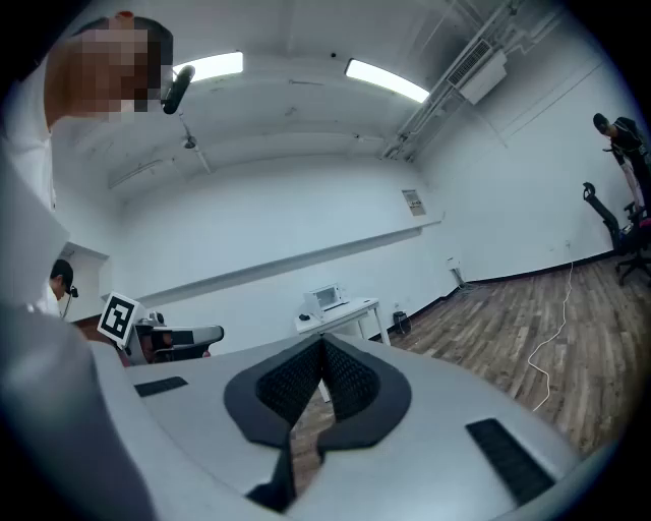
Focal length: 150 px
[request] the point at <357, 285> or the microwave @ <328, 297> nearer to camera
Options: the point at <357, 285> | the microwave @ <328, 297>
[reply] the microwave @ <328, 297>
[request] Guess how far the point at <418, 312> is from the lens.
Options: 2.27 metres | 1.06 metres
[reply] 2.27 metres
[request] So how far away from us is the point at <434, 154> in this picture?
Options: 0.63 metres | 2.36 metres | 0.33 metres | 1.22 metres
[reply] 2.36 metres
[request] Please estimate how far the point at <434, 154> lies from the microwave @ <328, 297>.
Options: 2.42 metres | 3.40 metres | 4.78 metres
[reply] 3.40 metres
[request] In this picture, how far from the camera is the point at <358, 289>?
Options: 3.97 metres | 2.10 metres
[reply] 2.10 metres
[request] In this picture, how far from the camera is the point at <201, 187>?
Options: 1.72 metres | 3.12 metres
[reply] 1.72 metres
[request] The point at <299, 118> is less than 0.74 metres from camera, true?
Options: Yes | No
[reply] No
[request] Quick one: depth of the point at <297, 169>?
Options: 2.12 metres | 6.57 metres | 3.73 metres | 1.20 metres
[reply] 2.12 metres
